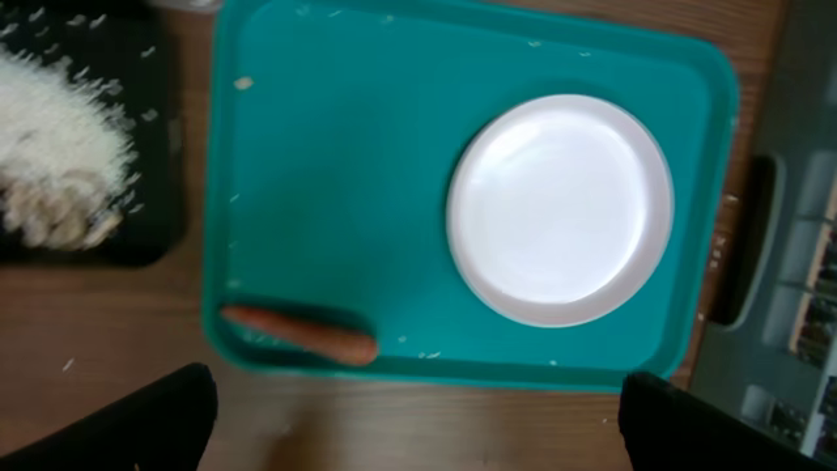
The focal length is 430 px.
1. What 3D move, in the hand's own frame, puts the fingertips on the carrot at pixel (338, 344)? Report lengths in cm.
Go 6.4 cm left, 15.0 cm down and 19.0 cm forward.
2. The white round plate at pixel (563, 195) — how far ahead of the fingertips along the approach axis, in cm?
Estimated 26.3 cm.
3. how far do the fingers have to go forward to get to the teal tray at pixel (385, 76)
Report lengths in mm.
About 278 mm along the axis.
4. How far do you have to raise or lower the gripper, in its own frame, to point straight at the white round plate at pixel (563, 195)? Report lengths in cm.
It's 5.3 cm down.
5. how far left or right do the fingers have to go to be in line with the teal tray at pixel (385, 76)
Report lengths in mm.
From here, 27 mm left.
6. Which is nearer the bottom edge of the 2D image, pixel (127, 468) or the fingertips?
Pixel (127, 468) is closer to the bottom edge than the fingertips.
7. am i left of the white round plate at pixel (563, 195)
Yes.
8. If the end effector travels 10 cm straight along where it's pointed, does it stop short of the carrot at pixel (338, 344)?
Yes.
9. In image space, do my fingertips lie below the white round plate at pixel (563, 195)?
Yes.
